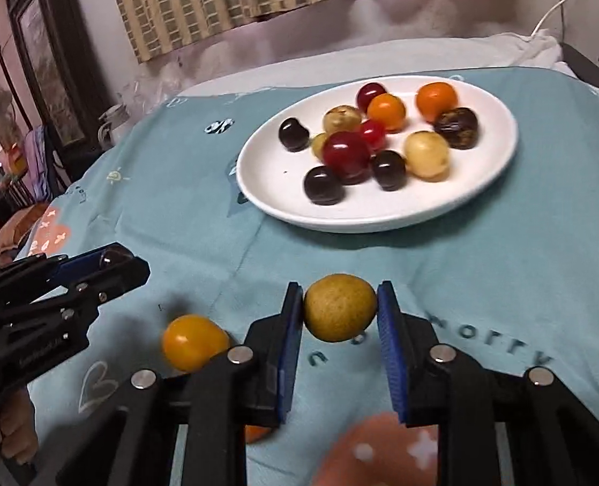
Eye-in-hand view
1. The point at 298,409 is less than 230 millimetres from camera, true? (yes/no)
Yes
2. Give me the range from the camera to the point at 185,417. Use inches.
Maybe 2.7 inches.
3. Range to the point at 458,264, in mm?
The depth is 187 millimetres.
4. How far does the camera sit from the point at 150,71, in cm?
Somewhere near 128.4 centimetres.
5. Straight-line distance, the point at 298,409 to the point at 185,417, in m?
Straight line: 0.104 metres.
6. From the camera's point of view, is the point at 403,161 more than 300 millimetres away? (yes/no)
No
